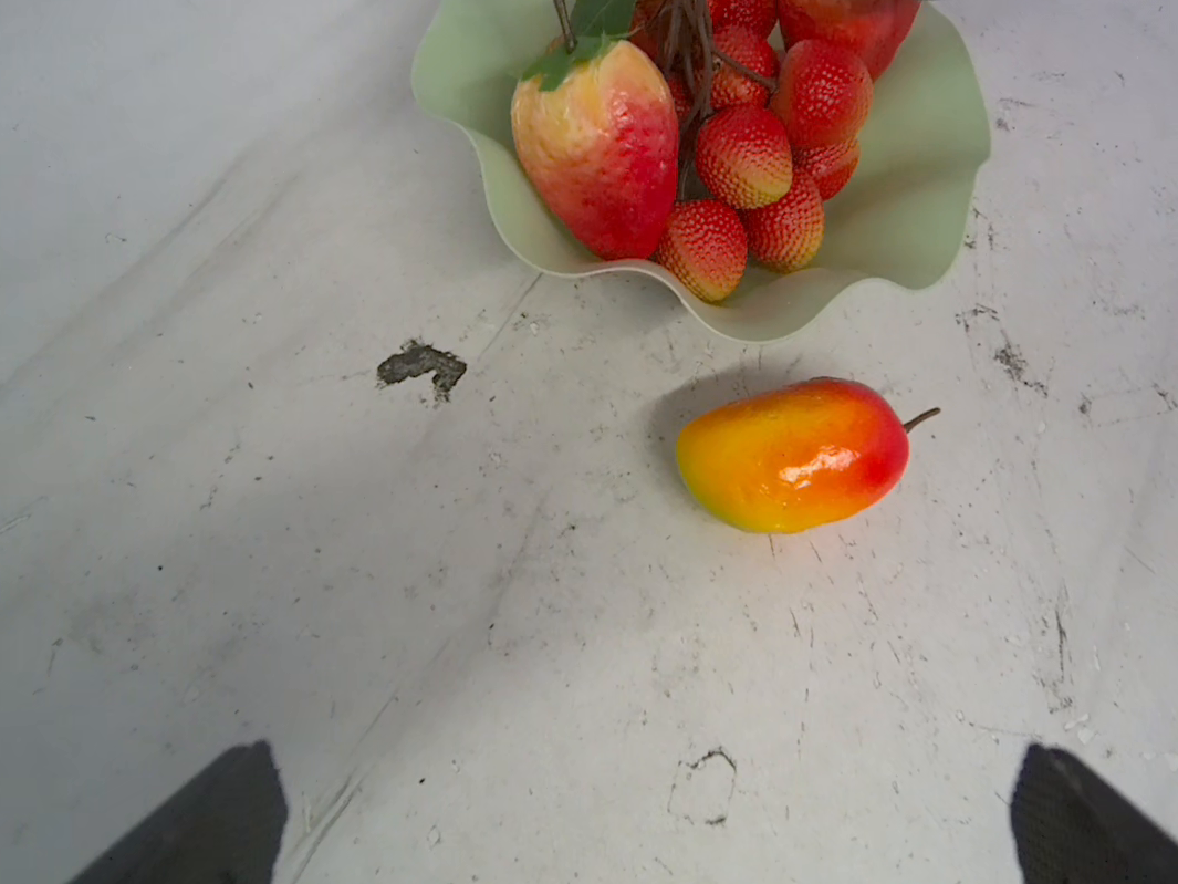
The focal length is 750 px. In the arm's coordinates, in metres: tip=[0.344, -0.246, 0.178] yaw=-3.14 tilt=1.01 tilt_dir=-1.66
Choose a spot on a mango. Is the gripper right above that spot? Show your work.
Mango: pixel (788, 459)
Where the gripper would land: (571, 826)
Error right in the picture ≈ 0.063 m
Error up in the picture ≈ 0.098 m
Picture right, in the arm's axes = (cos(yaw), sin(yaw)) = (cos(-3.14), sin(-3.14)) = (-1.000, -0.002)
Picture up, in the arm's axes = (-sin(yaw), cos(yaw)) = (0.002, -1.000)
Move = error right · picture right + error up · picture up = 0.063 · (-1.000, -0.002) + 0.098 · (0.002, -1.000) = (-0.063, -0.098) m
Target = tip + move = (0.344, -0.246) + (-0.063, -0.098) = (0.281, -0.344) m
Length of the move = √((-0.063)² + (-0.098)²) = 0.117 m
Lined up (within 0.02 m)? 0.117 ≥ 0.02, so no
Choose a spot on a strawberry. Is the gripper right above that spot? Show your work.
Strawberry: pixel (743, 151)
Where the gripper would land: (571, 826)
Error right in the picture ≈ 0.047 m
Error up in the picture ≈ 0.200 m
Picture right, in the arm's axes = (cos(yaw), sin(yaw)) = (cos(-3.14), sin(-3.14)) = (-1.000, -0.002)
Picture up, in the arm's axes = (-sin(yaw), cos(yaw)) = (0.002, -1.000)
Move = error right · picture right + error up · picture up = 0.047 · (-1.000, -0.002) + 0.200 · (0.002, -1.000) = (-0.047, -0.200) m
Target = tip + move = (0.344, -0.246) + (-0.047, -0.200) = (0.297, -0.446) m
Length of the move = √((-0.047)² + (-0.200)²) = 0.205 m
Lined up (within 0.02 m)? 0.205 ≥ 0.02, so no
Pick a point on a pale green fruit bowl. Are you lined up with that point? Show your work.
Pale green fruit bowl: pixel (898, 216)
Where the gripper would land: (571, 826)
Error right in the picture ≈ 0.117 m
Error up in the picture ≈ 0.199 m
Picture right, in the arm's axes = (cos(yaw), sin(yaw)) = (cos(-3.14), sin(-3.14)) = (-1.000, -0.002)
Picture up, in the arm's axes = (-sin(yaw), cos(yaw)) = (0.002, -1.000)
Move = error right · picture right + error up · picture up = 0.117 · (-1.000, -0.002) + 0.199 · (0.002, -1.000) = (-0.117, -0.199) m
Target = tip + move = (0.344, -0.246) + (-0.117, -0.199) = (0.227, -0.445) m
Length of the move = √((-0.117)² + (-0.199)²) = 0.231 m
Lined up (within 0.02 m)? 0.231 ≥ 0.02, so no
